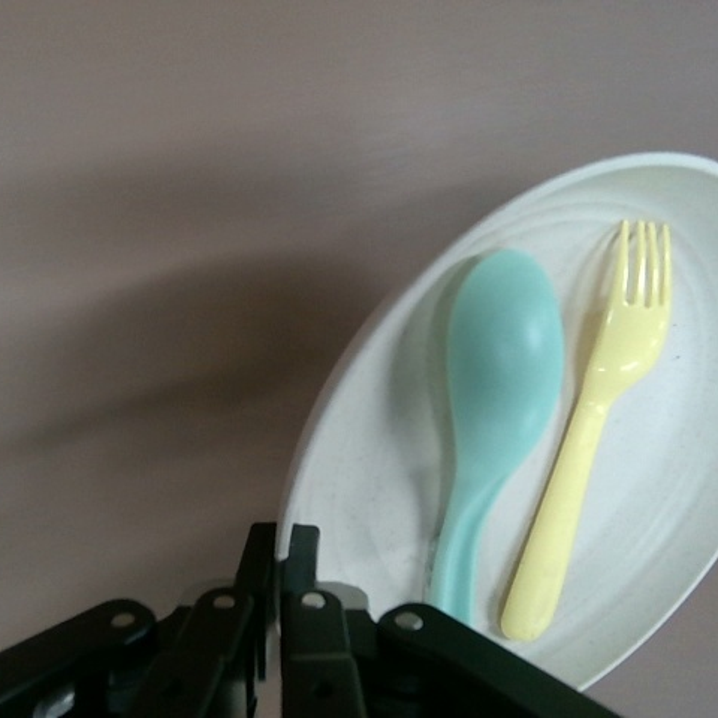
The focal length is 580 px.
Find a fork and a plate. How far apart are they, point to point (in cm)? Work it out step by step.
Fork: at (631, 337), depth ≈ 17.5 cm
Plate: at (688, 445), depth ≈ 21.2 cm
Gap across the image ≈ 5.6 cm
Depth gap = 21.2 − 17.5 = 3.7 cm
Total distance = √(gap across the image² + depth gap²) = √(5.6² + 3.7²) = 6.7 cm
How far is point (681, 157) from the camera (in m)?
0.151
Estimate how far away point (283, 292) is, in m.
0.237
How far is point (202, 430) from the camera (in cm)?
23.3
